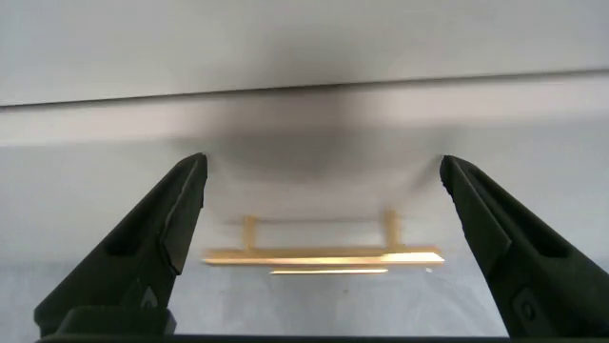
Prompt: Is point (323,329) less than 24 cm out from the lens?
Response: No

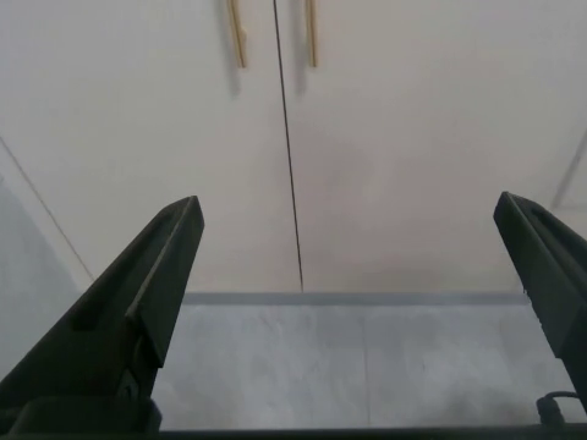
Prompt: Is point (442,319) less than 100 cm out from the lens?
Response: Yes

